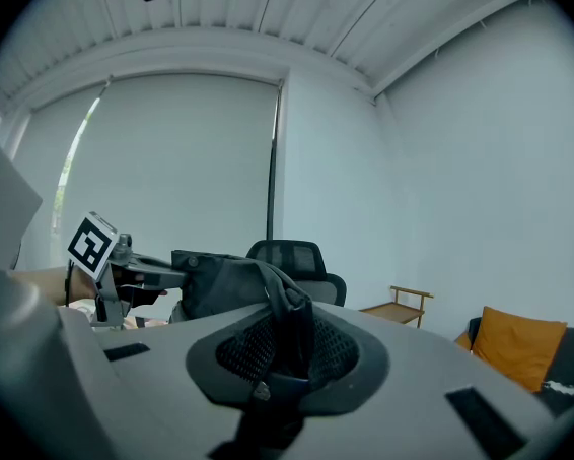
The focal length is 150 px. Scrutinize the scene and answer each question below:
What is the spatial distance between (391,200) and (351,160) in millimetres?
559

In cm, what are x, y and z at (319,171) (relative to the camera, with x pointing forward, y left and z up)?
(96.5, -21.9, 39.0)

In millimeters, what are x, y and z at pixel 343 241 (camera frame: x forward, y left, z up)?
(1000, -379, -77)

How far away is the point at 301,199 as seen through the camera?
2.966ft

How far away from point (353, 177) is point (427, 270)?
0.986m

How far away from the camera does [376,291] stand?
3.618 feet

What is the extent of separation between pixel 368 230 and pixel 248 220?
889 mm

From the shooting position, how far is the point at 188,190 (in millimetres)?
894

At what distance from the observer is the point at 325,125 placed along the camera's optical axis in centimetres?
101.7

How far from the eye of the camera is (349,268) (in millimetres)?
1010

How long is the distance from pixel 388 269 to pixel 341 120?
4.411ft

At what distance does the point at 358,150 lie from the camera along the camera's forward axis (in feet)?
3.686

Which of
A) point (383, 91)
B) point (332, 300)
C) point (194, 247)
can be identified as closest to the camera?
point (332, 300)

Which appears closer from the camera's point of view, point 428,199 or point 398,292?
point 428,199

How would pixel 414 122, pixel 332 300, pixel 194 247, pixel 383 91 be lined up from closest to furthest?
pixel 332 300
pixel 194 247
pixel 414 122
pixel 383 91

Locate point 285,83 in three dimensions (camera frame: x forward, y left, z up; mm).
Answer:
(1025, 20, 1272)

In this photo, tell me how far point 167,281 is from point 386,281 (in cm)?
145.1

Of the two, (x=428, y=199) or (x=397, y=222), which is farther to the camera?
(x=397, y=222)

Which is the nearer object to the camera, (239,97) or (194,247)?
(194,247)

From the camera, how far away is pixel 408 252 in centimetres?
114.7

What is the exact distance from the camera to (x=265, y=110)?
1.094 metres

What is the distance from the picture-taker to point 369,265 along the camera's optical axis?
42.56 inches

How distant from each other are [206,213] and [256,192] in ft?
1.198
